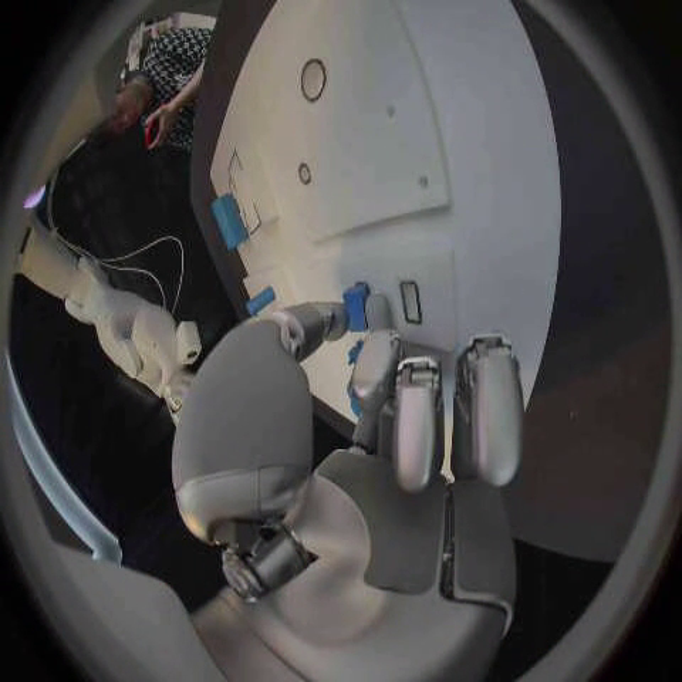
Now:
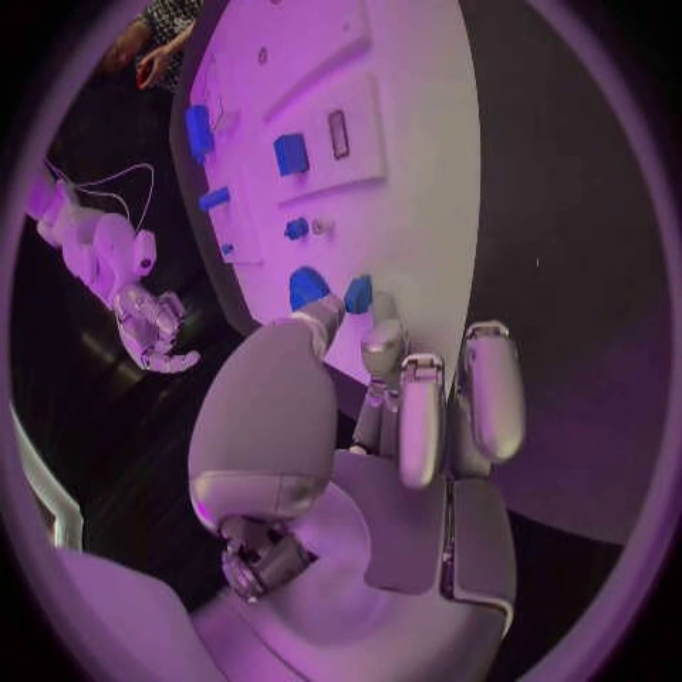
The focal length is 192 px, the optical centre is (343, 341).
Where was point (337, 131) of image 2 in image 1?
[409, 295]
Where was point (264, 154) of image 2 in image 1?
[315, 274]
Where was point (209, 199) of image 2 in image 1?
[256, 303]
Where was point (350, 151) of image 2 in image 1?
[422, 318]
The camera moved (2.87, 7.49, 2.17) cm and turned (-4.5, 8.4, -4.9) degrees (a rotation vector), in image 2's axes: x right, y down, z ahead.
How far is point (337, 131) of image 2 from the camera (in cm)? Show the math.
In image 1: (409, 295)
Lens distortion: too large to triangulate
Estimated depth ≈ 9.0 cm
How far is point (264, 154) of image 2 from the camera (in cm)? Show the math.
In image 1: (315, 274)
Lens distortion: too large to triangulate
Estimated depth ≈ 13.7 cm
